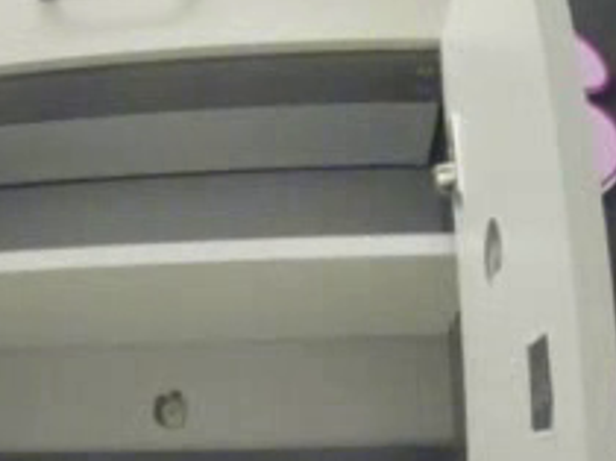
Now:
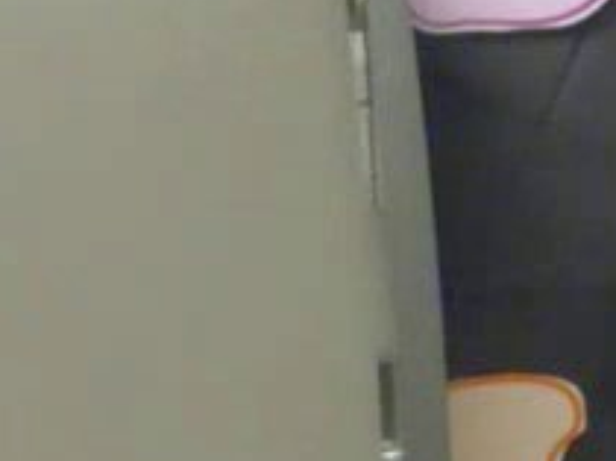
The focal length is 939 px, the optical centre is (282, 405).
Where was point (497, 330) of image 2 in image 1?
hidden
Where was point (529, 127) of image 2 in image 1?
hidden
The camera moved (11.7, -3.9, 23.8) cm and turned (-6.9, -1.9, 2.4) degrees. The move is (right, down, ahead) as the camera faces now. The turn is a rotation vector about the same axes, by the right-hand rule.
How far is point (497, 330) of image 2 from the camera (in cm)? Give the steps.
Same point in image 1: hidden, so can't triangulate
Estimated depth ≈ 66.7 cm
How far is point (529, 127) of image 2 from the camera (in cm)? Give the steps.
Same point in image 1: hidden, so can't triangulate
Estimated depth ≈ 65.8 cm
